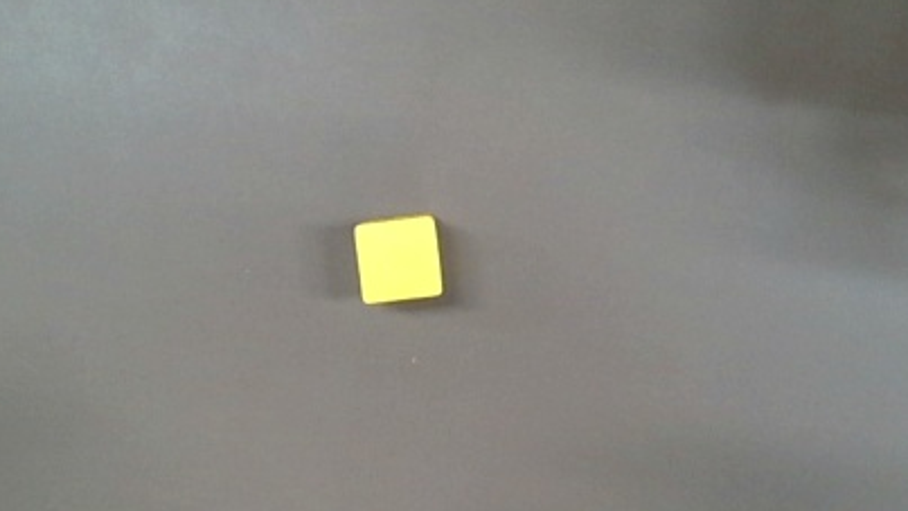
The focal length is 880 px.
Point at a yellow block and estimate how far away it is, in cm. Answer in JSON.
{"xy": [399, 257], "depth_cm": 54.4}
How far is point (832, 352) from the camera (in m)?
0.58
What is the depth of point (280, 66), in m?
0.57
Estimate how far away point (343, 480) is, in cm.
60.6
